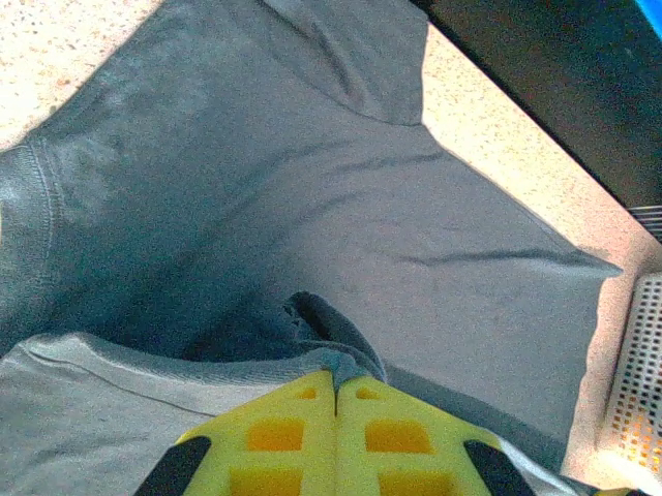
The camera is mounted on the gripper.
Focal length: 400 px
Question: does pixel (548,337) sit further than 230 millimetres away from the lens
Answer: yep

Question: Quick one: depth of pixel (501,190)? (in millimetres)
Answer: about 449 millimetres

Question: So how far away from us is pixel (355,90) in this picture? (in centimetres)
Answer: about 35.2 centimetres

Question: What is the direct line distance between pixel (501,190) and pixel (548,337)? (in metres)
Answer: about 0.201 metres

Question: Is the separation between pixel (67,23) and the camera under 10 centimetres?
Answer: nope

